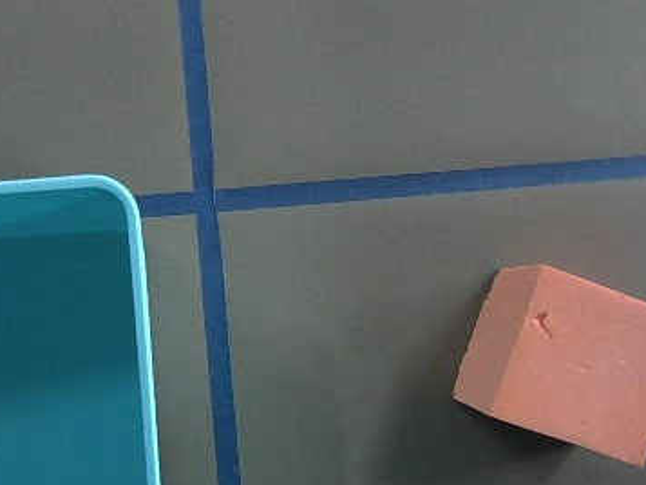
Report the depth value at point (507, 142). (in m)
0.386 metres.
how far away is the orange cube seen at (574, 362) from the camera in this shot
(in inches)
12.7 inches.
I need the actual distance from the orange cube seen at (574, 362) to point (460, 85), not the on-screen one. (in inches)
5.3 inches.
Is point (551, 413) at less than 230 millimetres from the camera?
No.
